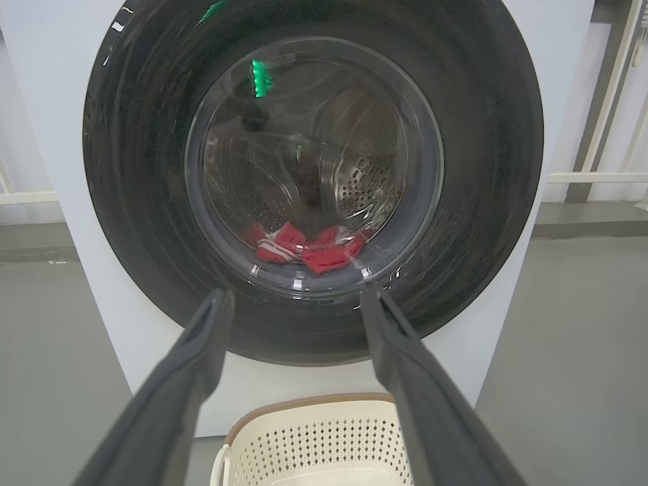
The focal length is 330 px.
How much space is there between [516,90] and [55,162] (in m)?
0.471

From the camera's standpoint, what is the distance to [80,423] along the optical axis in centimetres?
57.2

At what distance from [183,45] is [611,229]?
1621mm

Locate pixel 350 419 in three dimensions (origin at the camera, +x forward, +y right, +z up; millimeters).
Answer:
(507, 40, -267)

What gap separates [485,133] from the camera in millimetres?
334

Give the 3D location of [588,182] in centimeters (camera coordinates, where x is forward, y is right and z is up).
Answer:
(140.2, 111.0, 25.4)

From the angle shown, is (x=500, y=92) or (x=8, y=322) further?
(x=8, y=322)

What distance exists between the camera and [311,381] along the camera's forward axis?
0.515 metres

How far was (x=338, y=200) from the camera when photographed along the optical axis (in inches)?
17.94

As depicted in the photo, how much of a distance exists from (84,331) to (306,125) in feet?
2.547

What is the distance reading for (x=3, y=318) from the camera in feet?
2.652

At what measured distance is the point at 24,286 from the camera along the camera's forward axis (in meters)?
0.934

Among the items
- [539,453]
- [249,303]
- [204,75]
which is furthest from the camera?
[539,453]

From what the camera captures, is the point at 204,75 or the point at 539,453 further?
the point at 539,453

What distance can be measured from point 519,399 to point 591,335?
1.083 ft

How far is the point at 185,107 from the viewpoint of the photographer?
324mm

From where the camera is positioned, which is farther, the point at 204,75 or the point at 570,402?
the point at 570,402

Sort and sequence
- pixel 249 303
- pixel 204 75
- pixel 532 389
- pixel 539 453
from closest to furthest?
pixel 204 75
pixel 249 303
pixel 539 453
pixel 532 389

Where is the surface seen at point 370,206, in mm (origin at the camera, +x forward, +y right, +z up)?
(456, 63, 50)

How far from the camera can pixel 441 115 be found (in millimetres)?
340

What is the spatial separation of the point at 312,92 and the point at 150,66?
0.167 metres

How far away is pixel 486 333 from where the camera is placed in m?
0.513

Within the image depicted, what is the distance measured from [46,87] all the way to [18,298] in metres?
0.902
